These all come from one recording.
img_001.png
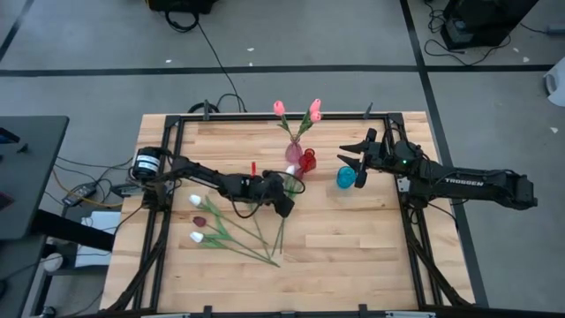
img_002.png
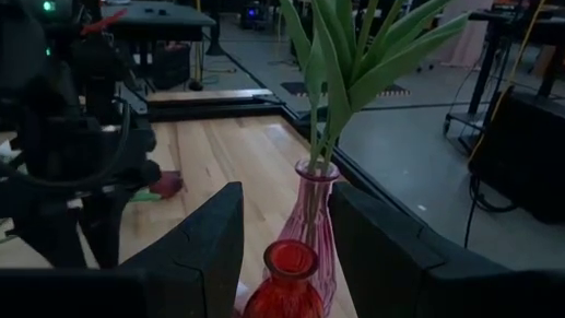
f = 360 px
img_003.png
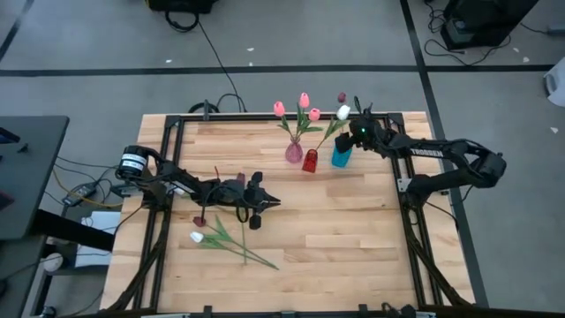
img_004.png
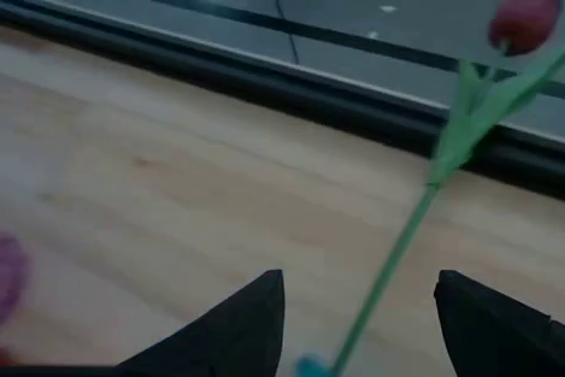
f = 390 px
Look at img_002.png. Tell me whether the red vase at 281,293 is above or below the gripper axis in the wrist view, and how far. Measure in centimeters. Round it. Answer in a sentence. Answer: Looking through the wrist camera, the vertical separation between the gripper's forward line and the red vase at 281,293 is 13 centimetres down.
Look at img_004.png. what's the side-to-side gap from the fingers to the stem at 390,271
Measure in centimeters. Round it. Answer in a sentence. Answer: In the left-right direction, the stem at 390,271 is displaced from the claw by 2 centimetres to the right.
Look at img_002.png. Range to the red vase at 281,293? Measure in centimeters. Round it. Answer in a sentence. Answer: The estimated depth of the red vase at 281,293 from the camera is 24 centimetres.
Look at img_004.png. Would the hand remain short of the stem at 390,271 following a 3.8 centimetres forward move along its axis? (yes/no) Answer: yes
